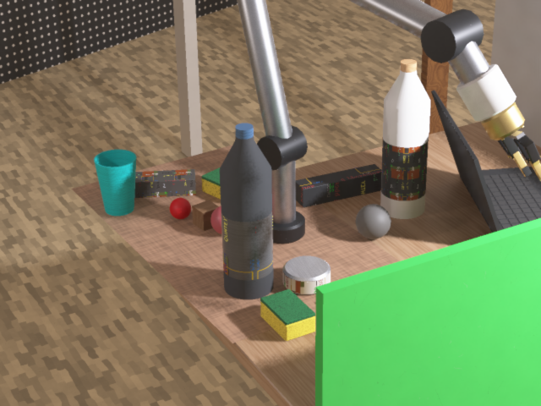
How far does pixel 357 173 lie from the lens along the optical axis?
2374 mm

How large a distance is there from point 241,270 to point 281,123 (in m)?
0.291

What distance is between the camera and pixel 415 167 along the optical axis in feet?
7.351

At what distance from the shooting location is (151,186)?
93.53 inches

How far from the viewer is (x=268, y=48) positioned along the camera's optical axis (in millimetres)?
2083

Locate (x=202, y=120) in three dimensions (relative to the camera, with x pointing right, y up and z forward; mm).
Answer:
(-275, 333, 4713)

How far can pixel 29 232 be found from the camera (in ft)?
12.842

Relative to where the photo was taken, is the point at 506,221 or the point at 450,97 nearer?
the point at 506,221

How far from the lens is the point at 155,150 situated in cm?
447.1

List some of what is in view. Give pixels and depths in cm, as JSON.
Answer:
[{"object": "cup", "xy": [117, 180], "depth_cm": 227.2}, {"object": "sponge", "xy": [287, 315], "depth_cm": 192.5}]

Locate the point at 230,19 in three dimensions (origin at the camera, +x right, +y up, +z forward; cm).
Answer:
(-20.0, 91.7, 581.9)

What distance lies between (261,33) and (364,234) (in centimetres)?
42.8

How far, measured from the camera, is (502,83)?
172.9 cm

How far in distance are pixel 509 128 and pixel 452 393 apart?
40.9cm

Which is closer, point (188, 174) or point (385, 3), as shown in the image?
point (385, 3)

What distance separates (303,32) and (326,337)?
4.152 m

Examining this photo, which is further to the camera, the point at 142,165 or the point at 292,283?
the point at 142,165

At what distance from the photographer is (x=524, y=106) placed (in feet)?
8.488
